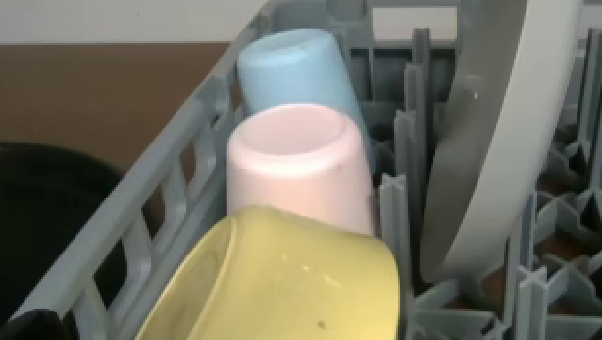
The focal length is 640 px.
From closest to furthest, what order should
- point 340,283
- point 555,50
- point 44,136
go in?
point 340,283, point 555,50, point 44,136

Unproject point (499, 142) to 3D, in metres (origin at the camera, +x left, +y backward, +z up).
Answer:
(-0.067, -0.209, 0.009)

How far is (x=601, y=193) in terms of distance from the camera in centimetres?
36.5

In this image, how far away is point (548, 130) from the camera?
20.8 centimetres

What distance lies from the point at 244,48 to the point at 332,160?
135 mm

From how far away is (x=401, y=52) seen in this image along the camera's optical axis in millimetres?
459

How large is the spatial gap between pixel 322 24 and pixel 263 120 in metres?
0.191

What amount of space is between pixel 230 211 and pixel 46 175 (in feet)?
0.775

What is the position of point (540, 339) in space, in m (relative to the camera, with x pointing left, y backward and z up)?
(-0.086, -0.225, -0.060)

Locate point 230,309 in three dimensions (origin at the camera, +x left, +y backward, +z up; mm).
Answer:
(18, -175, -36)

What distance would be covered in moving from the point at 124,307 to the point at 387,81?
273mm

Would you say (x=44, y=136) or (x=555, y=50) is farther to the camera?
(x=44, y=136)

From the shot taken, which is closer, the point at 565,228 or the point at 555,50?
the point at 555,50

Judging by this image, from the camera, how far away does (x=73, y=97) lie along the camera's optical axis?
60.4 centimetres

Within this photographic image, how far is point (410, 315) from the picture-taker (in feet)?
1.001

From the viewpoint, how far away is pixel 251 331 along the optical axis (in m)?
0.171

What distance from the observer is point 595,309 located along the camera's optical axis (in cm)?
29.8

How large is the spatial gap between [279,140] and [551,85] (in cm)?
12.0

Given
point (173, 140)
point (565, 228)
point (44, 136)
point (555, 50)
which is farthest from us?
point (44, 136)

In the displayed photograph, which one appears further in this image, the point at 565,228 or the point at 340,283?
the point at 565,228

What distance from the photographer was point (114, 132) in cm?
53.8

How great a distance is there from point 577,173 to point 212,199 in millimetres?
223

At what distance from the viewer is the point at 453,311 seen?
0.301 m
